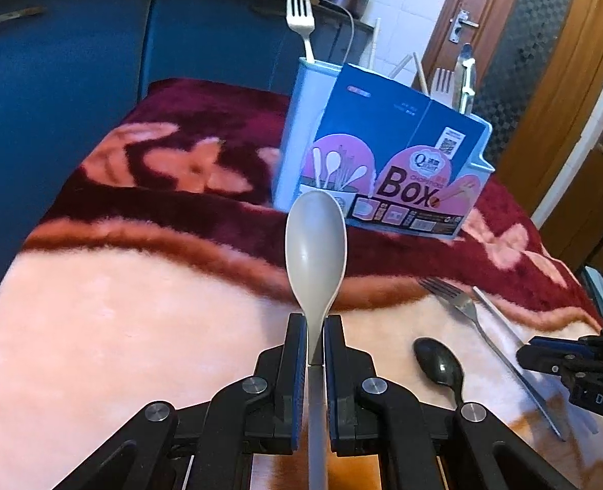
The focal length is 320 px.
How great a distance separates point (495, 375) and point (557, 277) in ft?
0.732

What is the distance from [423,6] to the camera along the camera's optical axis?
1092 millimetres

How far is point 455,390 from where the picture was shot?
15.2cm

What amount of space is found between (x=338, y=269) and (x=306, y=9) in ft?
0.814

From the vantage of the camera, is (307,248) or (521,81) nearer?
(307,248)

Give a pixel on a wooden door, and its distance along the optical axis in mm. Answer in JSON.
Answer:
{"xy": [545, 43], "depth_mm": 890}

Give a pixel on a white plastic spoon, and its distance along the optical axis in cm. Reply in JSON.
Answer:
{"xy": [316, 243], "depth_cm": 14.5}

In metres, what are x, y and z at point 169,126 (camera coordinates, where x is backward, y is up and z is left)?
(-0.301, 0.125, 0.142)

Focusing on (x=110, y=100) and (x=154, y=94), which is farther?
(x=110, y=100)

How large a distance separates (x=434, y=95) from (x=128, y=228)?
27.7cm

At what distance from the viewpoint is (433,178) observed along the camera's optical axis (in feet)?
0.755

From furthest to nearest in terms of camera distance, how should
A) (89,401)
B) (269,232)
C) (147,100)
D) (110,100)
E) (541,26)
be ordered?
(541,26)
(110,100)
(147,100)
(269,232)
(89,401)

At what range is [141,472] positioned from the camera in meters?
0.042

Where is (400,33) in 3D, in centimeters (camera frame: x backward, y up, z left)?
(-122.2, 102.0, -46.6)

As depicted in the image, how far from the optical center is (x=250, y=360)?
14.6cm

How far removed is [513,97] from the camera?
1113 mm

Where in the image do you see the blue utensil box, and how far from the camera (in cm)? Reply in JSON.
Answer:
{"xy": [387, 157], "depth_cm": 21.5}

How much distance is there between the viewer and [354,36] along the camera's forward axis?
1153mm

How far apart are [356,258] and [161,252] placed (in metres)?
0.131

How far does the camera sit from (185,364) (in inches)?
5.31
